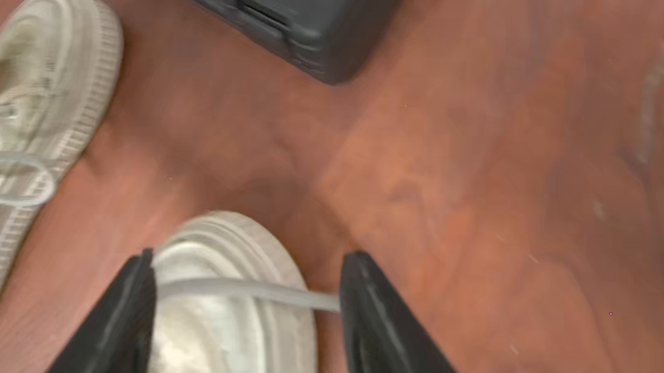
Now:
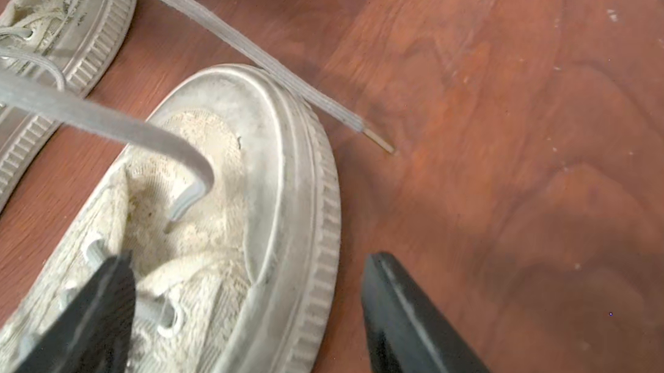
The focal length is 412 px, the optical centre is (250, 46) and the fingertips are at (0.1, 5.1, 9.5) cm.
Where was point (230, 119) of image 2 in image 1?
[216, 326]
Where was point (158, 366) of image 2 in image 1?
out of view
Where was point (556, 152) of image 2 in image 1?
[515, 353]
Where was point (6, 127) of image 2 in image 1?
[0, 212]
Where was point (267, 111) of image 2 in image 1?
[251, 318]
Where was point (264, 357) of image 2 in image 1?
out of view
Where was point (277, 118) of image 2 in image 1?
[261, 329]
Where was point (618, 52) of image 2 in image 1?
[594, 256]
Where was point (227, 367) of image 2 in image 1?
out of view
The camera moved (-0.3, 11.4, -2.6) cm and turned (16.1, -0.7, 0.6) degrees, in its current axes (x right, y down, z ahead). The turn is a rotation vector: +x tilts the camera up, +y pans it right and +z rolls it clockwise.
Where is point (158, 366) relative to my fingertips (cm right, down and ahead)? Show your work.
In image 1: out of view, so can't triangulate
Estimated depth ≈ 11.9 cm
Right of the camera ≈ -2.6 cm
Down from the camera ≈ 8.7 cm
Offset = (right, down, depth) − fingertips = (-2.6, 8.7, 11.9) − (0.1, 5.1, 9.5) = (-2.7, 3.6, 2.4) cm
Between the fingers? no
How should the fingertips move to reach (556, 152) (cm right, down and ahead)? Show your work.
In image 1: (515, 353)
Lens distortion: small
Corrected for the turn = (515, 353) rotated by (-16.1, 0.7, -0.6) degrees = (616, 589)
Shift in y = 589 − 152 = 437 px
Pixels from centre = 589 − 46 = 543 px
Depth = (focal length × move down − pixels from centre × move ahead) ÷ shift = (412 × 11.4 − 543 × (-2.6)) ÷ 437 = (4696.8 − (-1411.8)) ÷ 437 = 6108.6 ÷ 437 = 14.0 cm
Right of the camera ≈ 10.4 cm
Down from the camera ≈ 3.4 cm
Offset = (right, down, depth) − fingertips = (10.4, 3.4, 14.0) − (0.1, 5.1, 9.5) = (10.3, -1.7, 4.5) cm
Between the fingers? no
